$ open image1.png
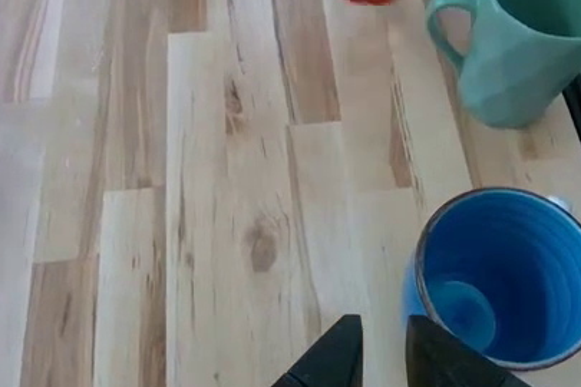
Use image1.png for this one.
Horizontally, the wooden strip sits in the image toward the left.
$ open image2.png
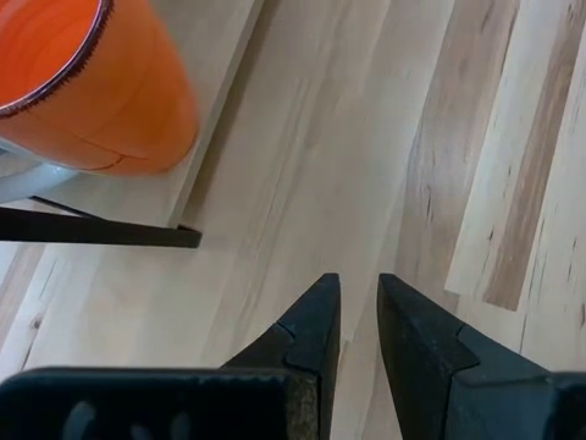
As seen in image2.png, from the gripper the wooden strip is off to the right.
